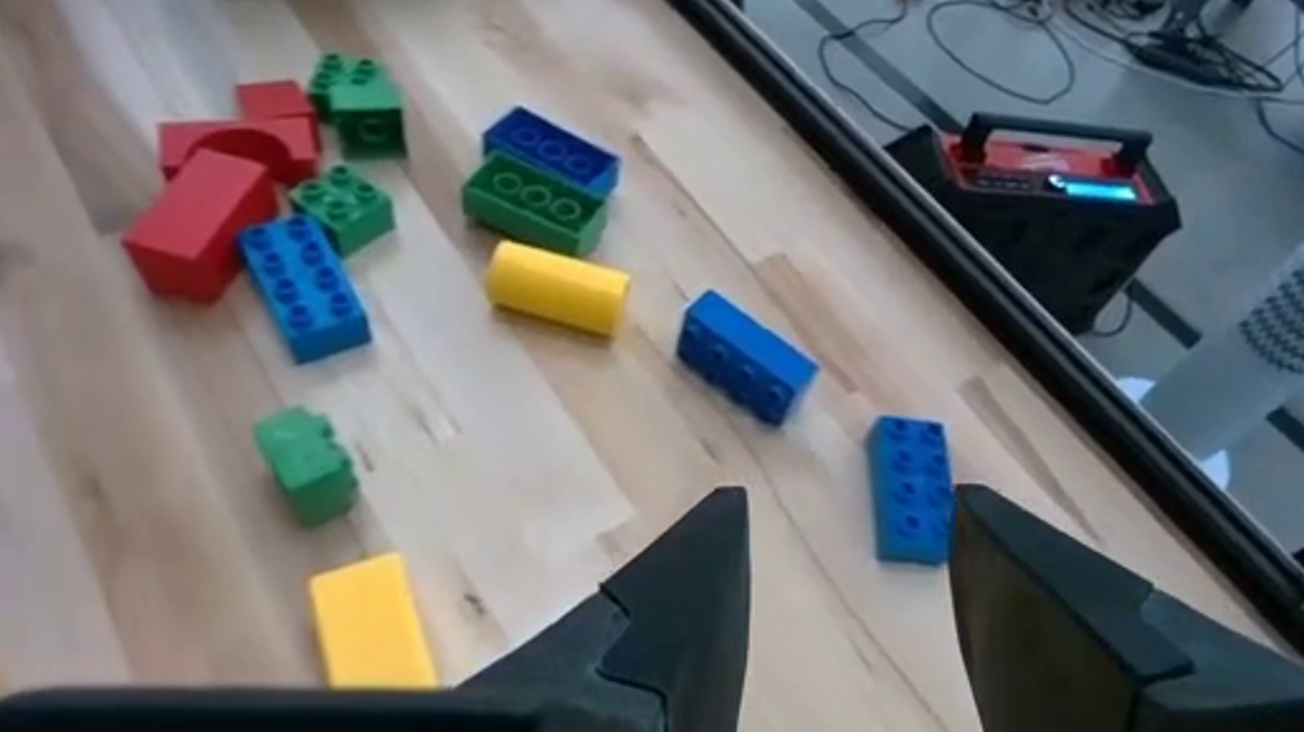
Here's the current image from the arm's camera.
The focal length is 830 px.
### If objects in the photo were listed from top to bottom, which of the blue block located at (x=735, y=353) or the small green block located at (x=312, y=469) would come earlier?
The blue block.

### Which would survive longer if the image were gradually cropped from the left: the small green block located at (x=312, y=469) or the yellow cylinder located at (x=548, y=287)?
The yellow cylinder.

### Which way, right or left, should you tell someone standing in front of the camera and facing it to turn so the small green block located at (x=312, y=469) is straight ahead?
Right.

